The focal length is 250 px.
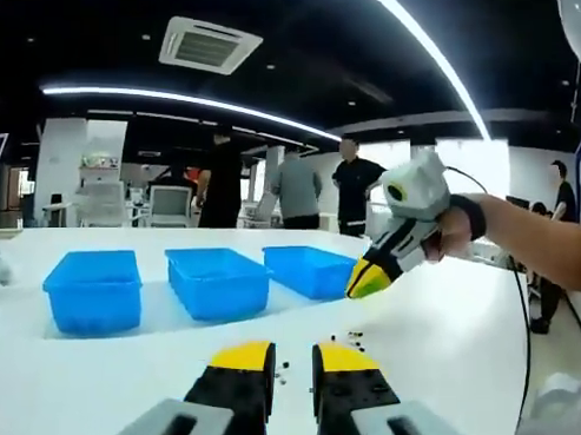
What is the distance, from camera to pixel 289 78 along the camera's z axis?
2.99m

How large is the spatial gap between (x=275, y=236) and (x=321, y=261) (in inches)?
21.58

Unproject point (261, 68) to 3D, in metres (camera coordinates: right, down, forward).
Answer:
(-0.364, -1.900, 2.743)

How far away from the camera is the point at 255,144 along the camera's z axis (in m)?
5.21

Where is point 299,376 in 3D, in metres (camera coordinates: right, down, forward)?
(0.009, 0.139, 0.186)

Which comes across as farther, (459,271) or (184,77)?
(184,77)

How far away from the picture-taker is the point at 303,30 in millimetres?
1939

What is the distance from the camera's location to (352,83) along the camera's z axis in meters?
2.99

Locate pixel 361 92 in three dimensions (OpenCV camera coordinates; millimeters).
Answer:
(1041, -1851, 3228)

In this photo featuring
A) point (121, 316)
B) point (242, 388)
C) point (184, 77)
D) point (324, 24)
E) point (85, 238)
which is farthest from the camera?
point (184, 77)

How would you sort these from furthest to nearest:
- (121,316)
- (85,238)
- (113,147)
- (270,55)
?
(113,147)
(270,55)
(85,238)
(121,316)

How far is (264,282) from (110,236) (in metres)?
0.67

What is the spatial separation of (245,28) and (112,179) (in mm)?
2857

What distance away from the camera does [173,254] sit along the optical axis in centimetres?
38.7

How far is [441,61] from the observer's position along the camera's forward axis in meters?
1.82

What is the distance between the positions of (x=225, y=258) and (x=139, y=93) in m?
3.85

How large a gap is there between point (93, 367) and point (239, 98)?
13.515 ft

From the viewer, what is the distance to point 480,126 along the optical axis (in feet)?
9.67

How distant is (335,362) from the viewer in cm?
8.7

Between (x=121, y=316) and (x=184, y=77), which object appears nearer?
(x=121, y=316)

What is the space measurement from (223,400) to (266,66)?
3280mm

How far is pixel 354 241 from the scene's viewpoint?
45.22 inches

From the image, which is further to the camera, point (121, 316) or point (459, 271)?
point (459, 271)
